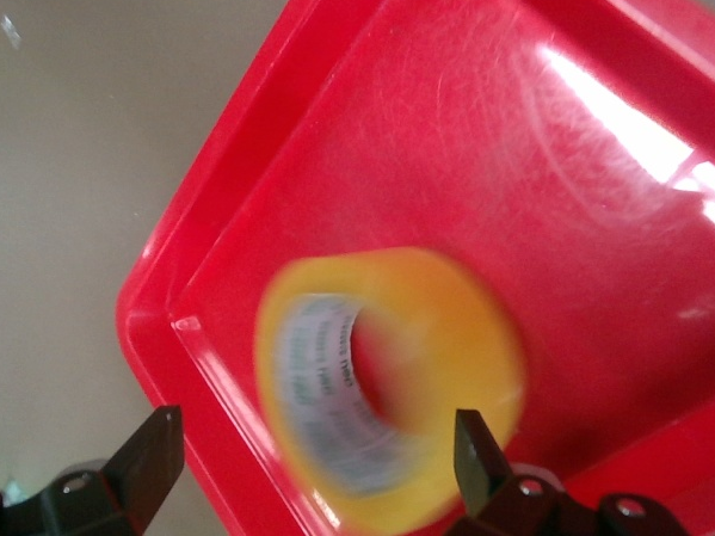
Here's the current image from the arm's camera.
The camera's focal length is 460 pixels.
Along the gripper's pointing direction, would the tape located at <368, 447> lie beyond a 55 mm advance? Answer in JSON.
Answer: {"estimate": false}
What side-to-side motion aligns the claw with the tape located at <368, 447>? Measure in millimetres. A rough figure will do. Answer in JSON. Positive means right.
Answer: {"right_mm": 18}
Is it an upward or downward move in the gripper's image to point at the tape located at <368, 447>? Answer in JSON.
Answer: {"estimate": "down"}
